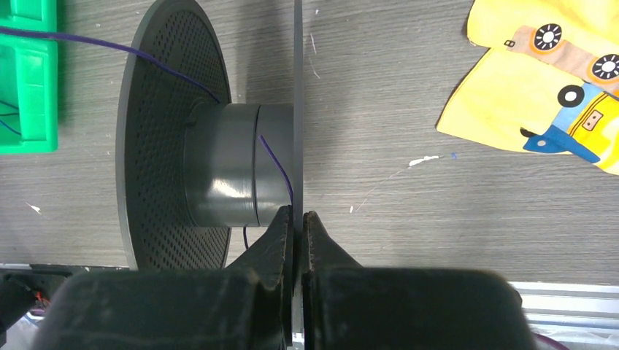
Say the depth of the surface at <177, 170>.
Looks like 153 mm.

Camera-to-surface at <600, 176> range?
Around 284 mm.

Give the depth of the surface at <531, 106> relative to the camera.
Around 257 mm.

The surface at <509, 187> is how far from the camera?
Looks like 302 mm.

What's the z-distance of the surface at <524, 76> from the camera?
It's roughly 252 mm from the lens.

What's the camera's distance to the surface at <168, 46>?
The surface at <168, 46> sits about 145 mm away.

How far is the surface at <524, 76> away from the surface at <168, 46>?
They're about 263 mm apart.

